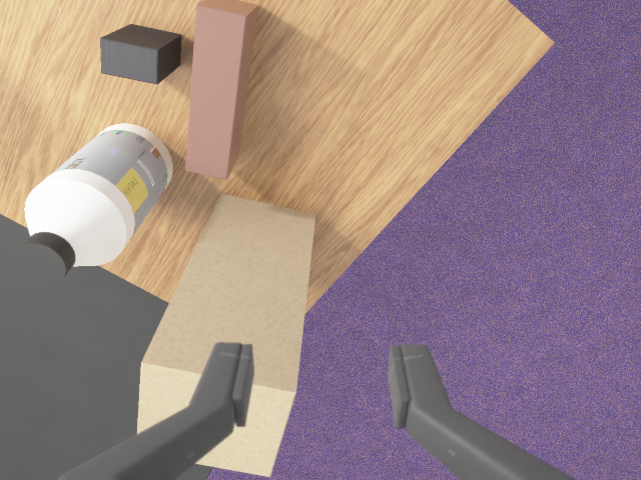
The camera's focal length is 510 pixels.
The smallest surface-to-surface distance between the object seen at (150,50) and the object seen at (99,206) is 5.5 cm.
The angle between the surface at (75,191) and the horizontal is 55 deg.
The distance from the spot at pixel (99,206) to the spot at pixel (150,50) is 10.7 cm.
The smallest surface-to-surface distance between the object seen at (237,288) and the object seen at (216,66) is 4.0 cm.
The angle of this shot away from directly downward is 32 deg.
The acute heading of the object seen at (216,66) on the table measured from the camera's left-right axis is 78 deg.
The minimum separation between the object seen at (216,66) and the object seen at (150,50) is 2.1 cm.
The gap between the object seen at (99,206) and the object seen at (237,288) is 4.4 cm.
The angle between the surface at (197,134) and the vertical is 90 deg.
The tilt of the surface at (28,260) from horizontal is 0 deg.
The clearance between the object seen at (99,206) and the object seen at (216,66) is 2.9 cm.
